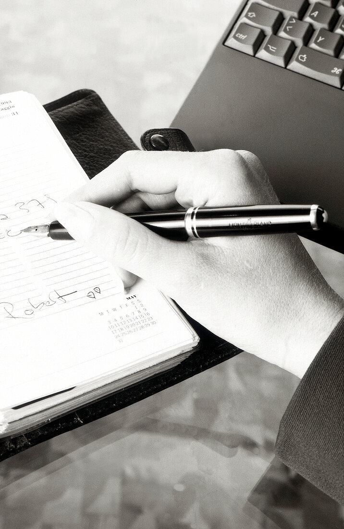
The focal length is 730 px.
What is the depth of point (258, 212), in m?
0.307
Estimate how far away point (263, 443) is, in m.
0.369
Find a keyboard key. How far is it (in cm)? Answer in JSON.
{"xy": [263, 17], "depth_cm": 41.0}
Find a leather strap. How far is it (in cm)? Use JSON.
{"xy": [165, 140], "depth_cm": 38.9}
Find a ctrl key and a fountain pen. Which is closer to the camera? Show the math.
Ctrl key: pixel (245, 39), depth ≈ 41.2 cm
Fountain pen: pixel (215, 221), depth ≈ 31.4 cm
Depths: 31.4 < 41.2
Closer: fountain pen
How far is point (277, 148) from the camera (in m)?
0.392
